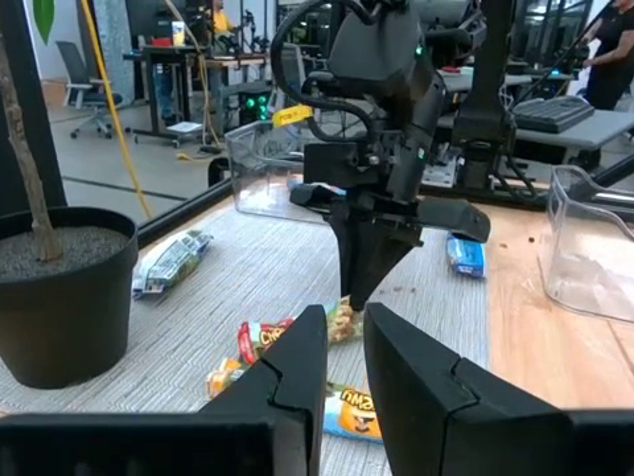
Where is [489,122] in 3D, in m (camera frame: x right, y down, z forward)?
(0.256, -0.172, 0.644)

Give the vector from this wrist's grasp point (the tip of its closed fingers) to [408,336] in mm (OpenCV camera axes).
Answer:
(12, -1, -24)

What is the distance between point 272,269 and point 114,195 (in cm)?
278.8

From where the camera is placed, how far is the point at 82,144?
401.3cm

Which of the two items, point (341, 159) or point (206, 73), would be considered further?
point (206, 73)

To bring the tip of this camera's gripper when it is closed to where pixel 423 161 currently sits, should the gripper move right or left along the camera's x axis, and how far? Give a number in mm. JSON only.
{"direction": "right", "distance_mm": 80}

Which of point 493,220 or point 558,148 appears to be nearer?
point 493,220

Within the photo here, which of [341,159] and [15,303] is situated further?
[341,159]

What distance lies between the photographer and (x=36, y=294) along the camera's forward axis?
0.243 metres

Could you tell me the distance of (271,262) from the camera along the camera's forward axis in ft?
1.558

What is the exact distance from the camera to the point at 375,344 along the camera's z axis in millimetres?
92

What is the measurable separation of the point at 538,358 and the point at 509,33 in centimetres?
43.1

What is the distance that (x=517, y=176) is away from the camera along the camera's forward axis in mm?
741

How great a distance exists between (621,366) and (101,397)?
0.397 metres

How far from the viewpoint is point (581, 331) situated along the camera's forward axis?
0.390 meters

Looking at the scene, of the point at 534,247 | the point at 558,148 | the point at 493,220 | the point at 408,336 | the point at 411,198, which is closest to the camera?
the point at 408,336

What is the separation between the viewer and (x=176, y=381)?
30.2 cm

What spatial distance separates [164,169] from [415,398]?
364.3 centimetres

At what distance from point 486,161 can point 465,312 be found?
14.23 inches

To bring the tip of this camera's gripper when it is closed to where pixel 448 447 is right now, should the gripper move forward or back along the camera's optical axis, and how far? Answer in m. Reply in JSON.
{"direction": "back", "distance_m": 0.050}

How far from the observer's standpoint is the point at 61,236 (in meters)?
0.316

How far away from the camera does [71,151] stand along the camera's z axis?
381.0cm

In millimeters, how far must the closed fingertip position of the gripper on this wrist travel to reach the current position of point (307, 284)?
329

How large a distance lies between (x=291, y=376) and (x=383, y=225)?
0.282 metres

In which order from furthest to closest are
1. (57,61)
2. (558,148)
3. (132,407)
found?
(57,61) → (558,148) → (132,407)

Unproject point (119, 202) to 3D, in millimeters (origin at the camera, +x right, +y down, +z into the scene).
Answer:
(-1296, -230, 2754)

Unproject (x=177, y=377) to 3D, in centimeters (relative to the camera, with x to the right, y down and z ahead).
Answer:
(-10.1, 10.1, 30.5)
